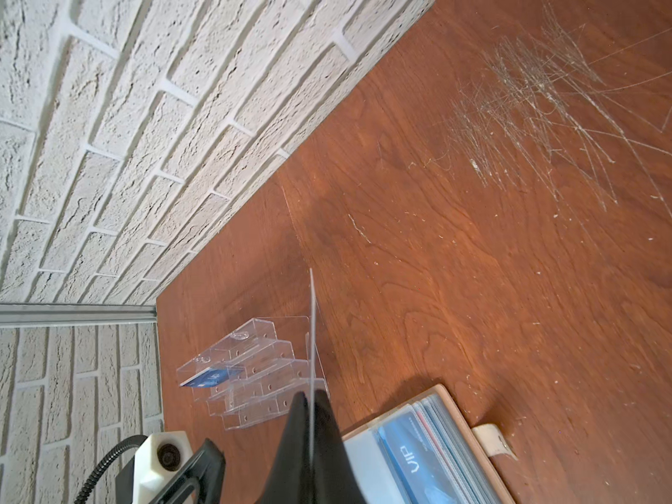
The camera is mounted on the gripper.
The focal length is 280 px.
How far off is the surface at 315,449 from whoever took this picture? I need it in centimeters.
7.4 cm.
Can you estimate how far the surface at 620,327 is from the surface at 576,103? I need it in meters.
Around 0.176 m, point to point.
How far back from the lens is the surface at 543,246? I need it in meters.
Its depth is about 0.263 m.
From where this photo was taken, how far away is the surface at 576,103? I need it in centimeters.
About 26.4 cm.
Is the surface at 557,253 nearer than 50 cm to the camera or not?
yes
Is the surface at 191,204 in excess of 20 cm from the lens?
yes
